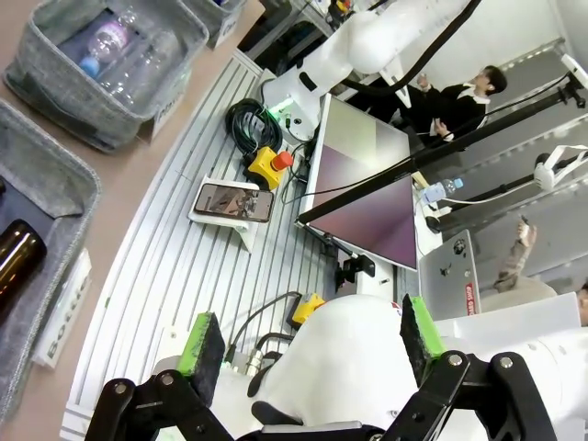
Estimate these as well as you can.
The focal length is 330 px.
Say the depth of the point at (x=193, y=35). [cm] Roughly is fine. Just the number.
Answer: 51
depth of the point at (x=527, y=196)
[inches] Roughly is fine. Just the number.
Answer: 89
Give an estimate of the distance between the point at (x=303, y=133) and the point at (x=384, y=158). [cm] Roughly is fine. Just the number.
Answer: 31
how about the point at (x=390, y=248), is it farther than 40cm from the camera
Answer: yes
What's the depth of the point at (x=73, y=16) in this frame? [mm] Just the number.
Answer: 338
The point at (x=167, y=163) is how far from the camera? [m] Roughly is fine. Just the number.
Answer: 0.62
